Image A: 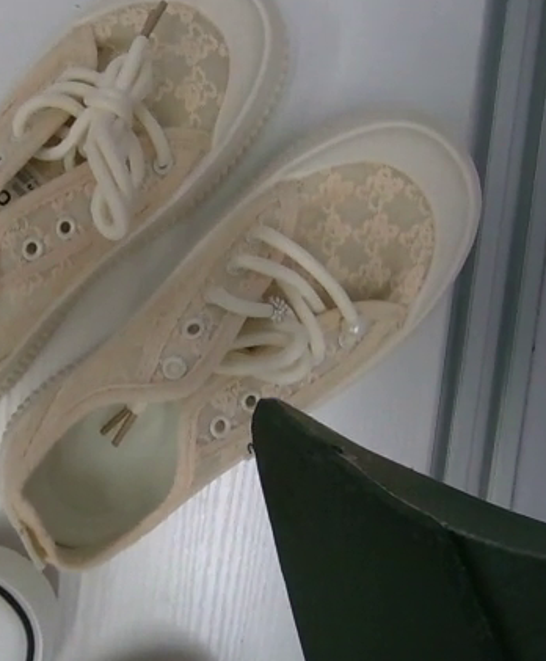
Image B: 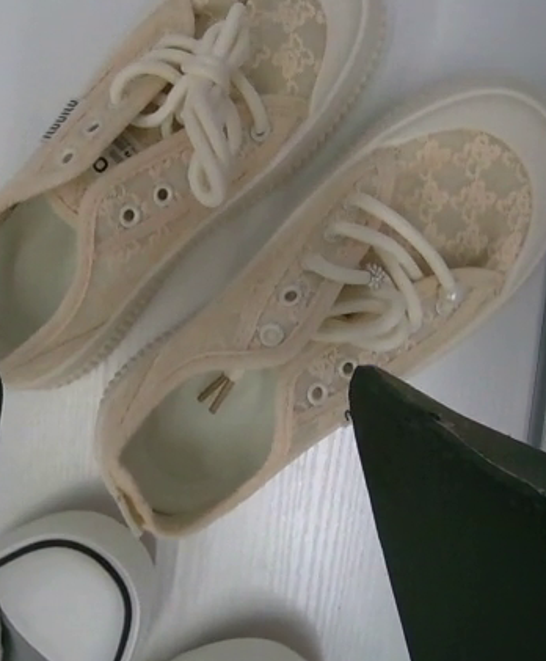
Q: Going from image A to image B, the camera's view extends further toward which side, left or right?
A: left
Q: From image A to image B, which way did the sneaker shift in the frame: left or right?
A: right
